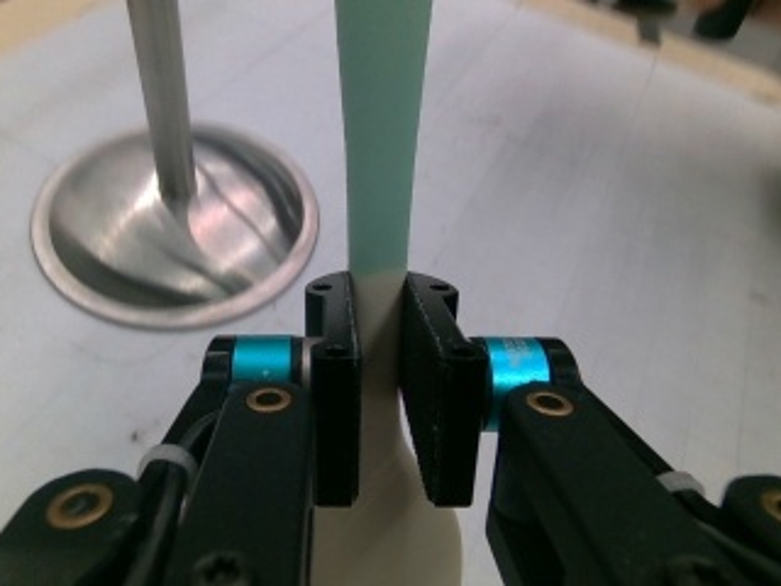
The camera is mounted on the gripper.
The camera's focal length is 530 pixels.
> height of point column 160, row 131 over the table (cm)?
5.9
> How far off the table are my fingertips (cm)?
12.3
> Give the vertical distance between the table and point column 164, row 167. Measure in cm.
3.6
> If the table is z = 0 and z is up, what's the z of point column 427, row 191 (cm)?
0.0
